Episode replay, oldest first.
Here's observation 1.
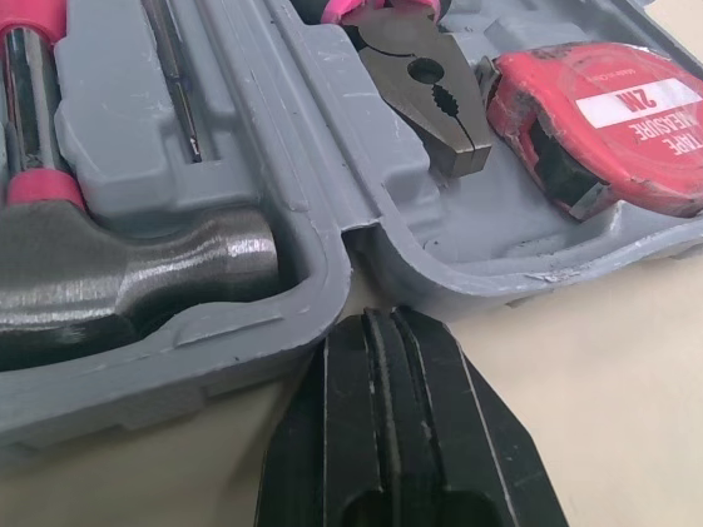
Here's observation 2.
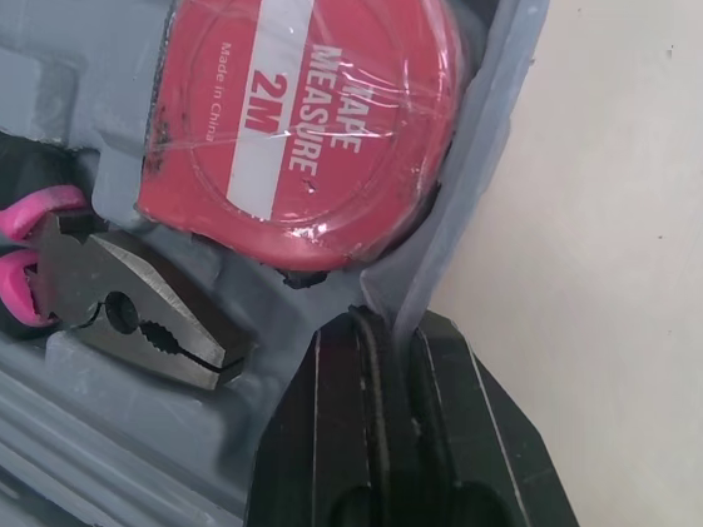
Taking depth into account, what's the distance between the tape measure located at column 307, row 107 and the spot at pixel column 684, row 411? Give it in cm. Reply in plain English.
It comes to 9 cm.

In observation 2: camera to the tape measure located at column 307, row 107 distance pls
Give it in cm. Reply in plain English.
The tape measure located at column 307, row 107 sits about 8 cm away.

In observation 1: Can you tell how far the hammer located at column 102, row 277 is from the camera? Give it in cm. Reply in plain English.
It's roughly 8 cm from the lens.

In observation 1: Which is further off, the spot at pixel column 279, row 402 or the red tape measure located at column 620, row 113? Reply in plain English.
It would be the red tape measure located at column 620, row 113.

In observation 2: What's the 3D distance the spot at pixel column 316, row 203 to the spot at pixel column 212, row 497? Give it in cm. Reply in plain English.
It's about 7 cm.

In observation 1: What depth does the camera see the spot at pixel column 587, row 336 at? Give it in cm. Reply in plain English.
It's roughly 11 cm from the lens.

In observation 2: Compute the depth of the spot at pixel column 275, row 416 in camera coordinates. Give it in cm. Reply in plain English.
Maybe 7 cm.

